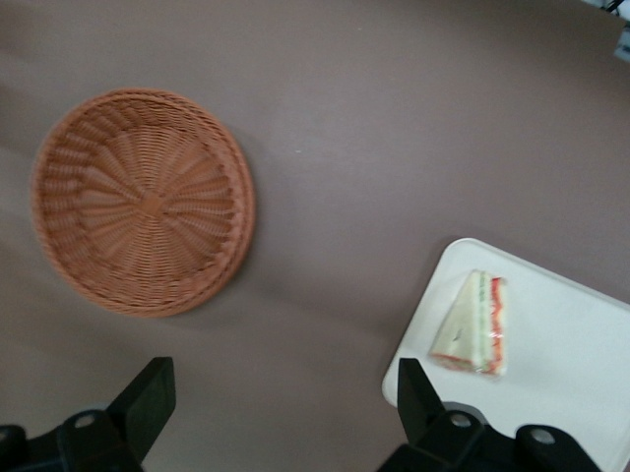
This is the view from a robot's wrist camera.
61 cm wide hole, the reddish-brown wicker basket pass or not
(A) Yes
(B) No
(A)
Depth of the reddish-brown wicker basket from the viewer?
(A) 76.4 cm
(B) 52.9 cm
(B)
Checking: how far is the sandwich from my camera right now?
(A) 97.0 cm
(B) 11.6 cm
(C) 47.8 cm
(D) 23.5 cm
(C)
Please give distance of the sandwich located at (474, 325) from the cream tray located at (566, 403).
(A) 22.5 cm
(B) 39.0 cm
(A)
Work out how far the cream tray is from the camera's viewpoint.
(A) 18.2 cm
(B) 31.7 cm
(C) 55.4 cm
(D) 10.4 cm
(C)
